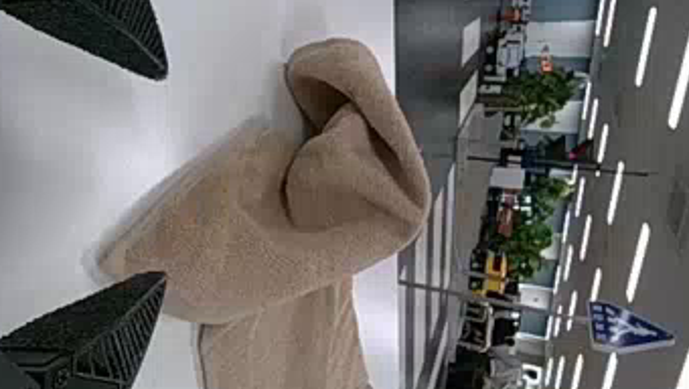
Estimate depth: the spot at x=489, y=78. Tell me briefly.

Depth: 29 ft.

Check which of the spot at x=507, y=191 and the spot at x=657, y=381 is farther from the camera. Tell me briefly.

Farther: the spot at x=507, y=191

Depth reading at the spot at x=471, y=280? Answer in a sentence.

That's 30 ft.

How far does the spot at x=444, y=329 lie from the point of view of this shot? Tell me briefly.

Roughly 25 ft from the viewpoint.

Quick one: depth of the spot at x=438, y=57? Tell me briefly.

Somewhere near 16 ft.

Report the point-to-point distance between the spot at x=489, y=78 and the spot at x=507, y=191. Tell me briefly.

Somewhere around 14 ft.

